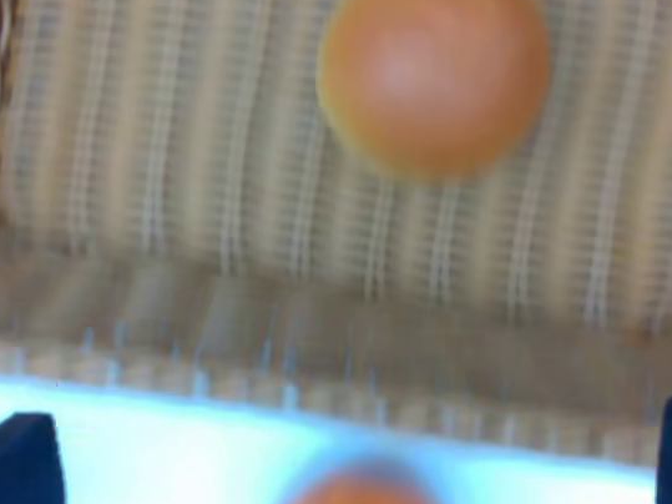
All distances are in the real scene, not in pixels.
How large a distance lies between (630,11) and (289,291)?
145 millimetres

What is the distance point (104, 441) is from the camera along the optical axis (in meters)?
0.275

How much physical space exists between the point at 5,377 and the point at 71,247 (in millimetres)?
72

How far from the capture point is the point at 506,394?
206mm

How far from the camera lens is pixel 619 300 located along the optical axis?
0.252 m

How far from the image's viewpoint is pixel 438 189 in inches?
10.02

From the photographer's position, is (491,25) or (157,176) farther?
(157,176)

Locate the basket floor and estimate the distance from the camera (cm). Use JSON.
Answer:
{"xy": [162, 135], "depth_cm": 25.6}

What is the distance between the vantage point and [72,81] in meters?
0.254

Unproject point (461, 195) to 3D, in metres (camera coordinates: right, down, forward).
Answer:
(0.043, -0.019, 0.254)

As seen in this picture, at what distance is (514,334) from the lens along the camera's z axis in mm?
241

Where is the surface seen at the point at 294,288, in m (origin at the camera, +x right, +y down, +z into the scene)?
(-0.014, 0.012, 0.249)

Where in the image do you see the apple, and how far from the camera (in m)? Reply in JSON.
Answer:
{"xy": [435, 63], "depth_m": 0.207}

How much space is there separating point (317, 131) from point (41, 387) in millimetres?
119

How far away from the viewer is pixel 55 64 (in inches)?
9.98

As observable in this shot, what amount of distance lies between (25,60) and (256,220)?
9.3cm

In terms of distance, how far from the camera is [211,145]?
0.255m

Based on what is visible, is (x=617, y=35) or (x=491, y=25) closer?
(x=491, y=25)
